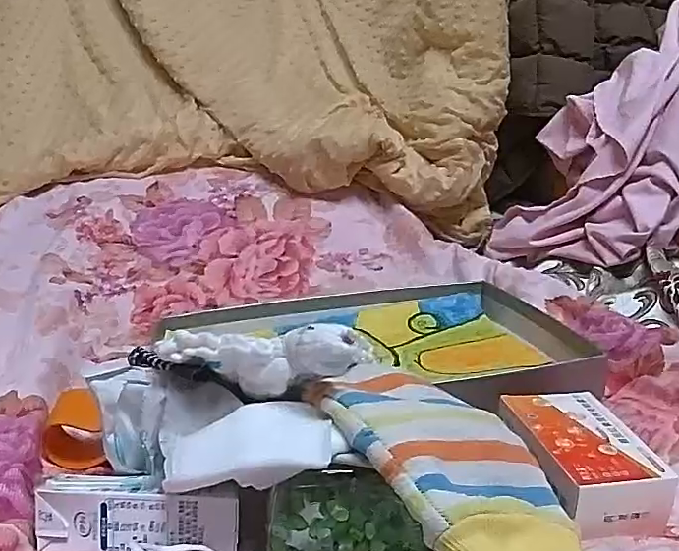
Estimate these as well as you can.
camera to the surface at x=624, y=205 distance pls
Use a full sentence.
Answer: Seen from the camera, the surface at x=624, y=205 lies at a depth of 82.0 cm.
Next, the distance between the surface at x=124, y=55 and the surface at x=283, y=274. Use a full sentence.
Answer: The Euclidean distance from the surface at x=124, y=55 to the surface at x=283, y=274 measures 48.3 cm.
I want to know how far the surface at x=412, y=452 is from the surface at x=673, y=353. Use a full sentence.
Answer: The direct distance between the surface at x=412, y=452 and the surface at x=673, y=353 works out to 33.7 cm.
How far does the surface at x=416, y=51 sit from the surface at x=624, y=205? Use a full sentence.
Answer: The surface at x=624, y=205 and the surface at x=416, y=51 are 43.2 cm apart.
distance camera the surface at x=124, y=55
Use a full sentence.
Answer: The scene depth at the surface at x=124, y=55 is 109.1 cm.
